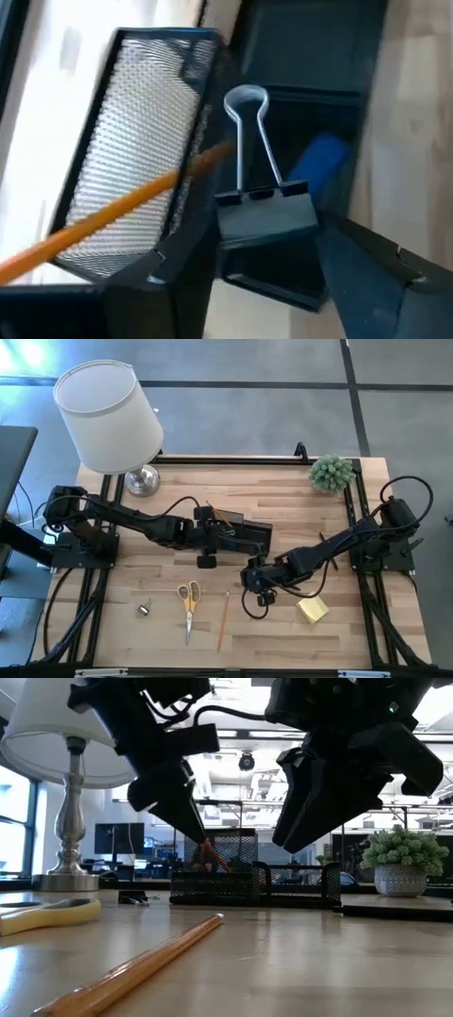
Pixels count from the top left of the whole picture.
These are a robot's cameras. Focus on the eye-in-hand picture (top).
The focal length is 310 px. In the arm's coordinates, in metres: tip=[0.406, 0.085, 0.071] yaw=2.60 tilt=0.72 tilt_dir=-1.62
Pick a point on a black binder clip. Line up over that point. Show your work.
Black binder clip: at (263, 216)
Spot straight below the gripper: (272, 225)
Gap right in the picture ≈ 0.001 m
Gap up in the picture ≈ 0.002 m
Picture right, in the arm's axes = (cos(yaw), sin(yaw)) = (cos(2.60), sin(2.60)) = (-0.857, 0.516)
Picture up, in the arm's axes = (-sin(yaw), cos(yaw)) = (-0.516, -0.857)
Move = gap right × picture right + gap up × picture up = 0.001 × (-0.857, 0.516) + 0.002 × (-0.516, -0.857) = (-0.002, -0.001) m
Target = tip + move = (0.406, 0.085) + (-0.002, -0.001) = (0.404, 0.084) m
Length of the move = √((-0.002)² + (-0.001)²) = 0.002 m
Lined up to begin with (within 0.02 m)? 0.002 < 0.02, so yes
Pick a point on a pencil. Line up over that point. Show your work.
Pencil: at (102, 221)
Spot straight below the gripper: (272, 225)
Gap right in the picture ≈ -0.062 m
Gap up in the picture ≈ 0.002 m
Picture right, in the arm's axes = (cos(yaw), sin(yaw)) = (cos(2.60), sin(2.60)) = (-0.857, 0.516)
Picture up, in the arm's axes = (-sin(yaw), cos(yaw)) = (-0.516, -0.857)
Move = gap right × picture right + gap up × picture up = -0.062 × (-0.857, 0.516) + 0.002 × (-0.516, -0.857) = (0.052, -0.034) m
Target = tip + move = (0.406, 0.085) + (0.052, -0.034) = (0.458, 0.051) m
Length of the move = √(0.052² + (-0.034)²) = 0.062 m
Lined up to begin with (within 0.02 m)? 0.062 ≥ 0.02, so no
